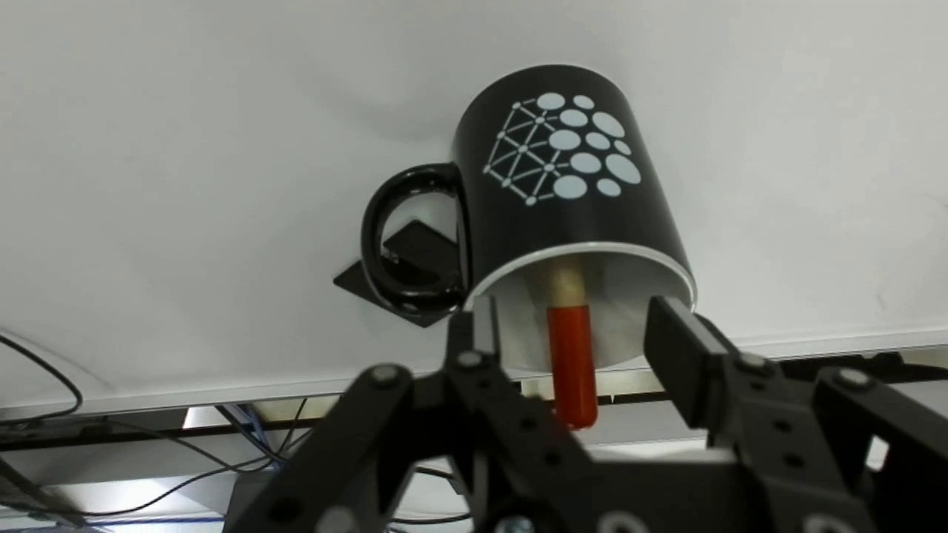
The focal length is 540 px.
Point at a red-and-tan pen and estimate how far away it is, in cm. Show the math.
Pixel: (567, 312)
Endpoints: (550, 344), (591, 341)
Size in the image = √((591 - 550)² + (344 - 341)²) = 41 px
Real size ≈ 1.5 cm
Distance from the camera = focal length × real size / size in the image = 540 × 1.5 / 41 = 19.8 cm
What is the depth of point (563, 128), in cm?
18.4
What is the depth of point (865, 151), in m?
0.263
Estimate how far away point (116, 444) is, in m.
0.596
